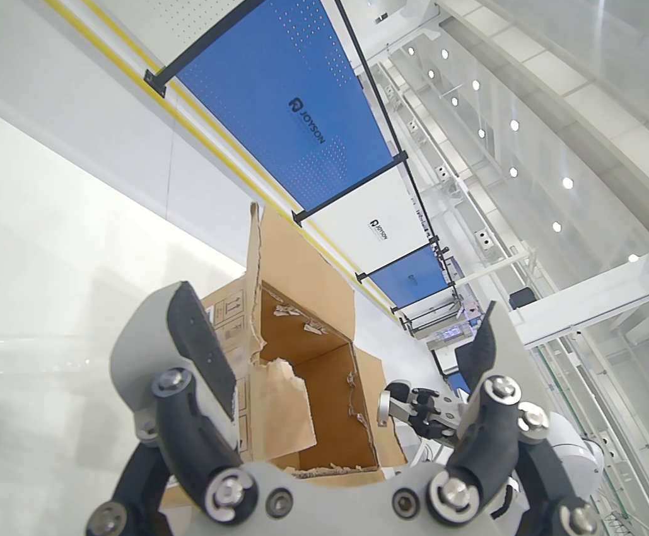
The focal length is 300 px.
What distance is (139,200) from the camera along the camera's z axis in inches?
53.57

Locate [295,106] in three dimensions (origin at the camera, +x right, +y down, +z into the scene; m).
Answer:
(-0.200, -1.114, 2.162)

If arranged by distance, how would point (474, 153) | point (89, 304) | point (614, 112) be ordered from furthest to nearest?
point (474, 153) → point (614, 112) → point (89, 304)

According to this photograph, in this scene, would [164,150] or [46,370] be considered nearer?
[46,370]

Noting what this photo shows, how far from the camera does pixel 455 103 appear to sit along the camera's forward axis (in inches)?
344.17

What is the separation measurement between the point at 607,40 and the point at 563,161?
8.717 ft

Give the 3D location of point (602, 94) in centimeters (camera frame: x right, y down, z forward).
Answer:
(635.3, -404.6, 636.9)

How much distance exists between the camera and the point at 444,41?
8.83m

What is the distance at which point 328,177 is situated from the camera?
268.4 centimetres

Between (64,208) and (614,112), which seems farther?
(614,112)

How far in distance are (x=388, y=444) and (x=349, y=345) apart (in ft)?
0.66

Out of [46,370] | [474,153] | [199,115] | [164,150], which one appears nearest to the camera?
[46,370]

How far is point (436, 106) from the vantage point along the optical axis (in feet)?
29.12

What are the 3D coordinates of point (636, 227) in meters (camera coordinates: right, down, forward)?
(7.092, -0.964, 6.154)

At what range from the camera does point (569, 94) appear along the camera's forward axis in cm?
668.7

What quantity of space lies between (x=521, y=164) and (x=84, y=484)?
9875 mm

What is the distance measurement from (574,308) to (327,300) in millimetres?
7288

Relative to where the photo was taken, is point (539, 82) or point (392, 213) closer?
point (392, 213)

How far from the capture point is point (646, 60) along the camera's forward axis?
517.9cm

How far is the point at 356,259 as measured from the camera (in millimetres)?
3779

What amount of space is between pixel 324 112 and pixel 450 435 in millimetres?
2295

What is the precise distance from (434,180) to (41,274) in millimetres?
8739

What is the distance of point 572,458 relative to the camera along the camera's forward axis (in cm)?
31.0
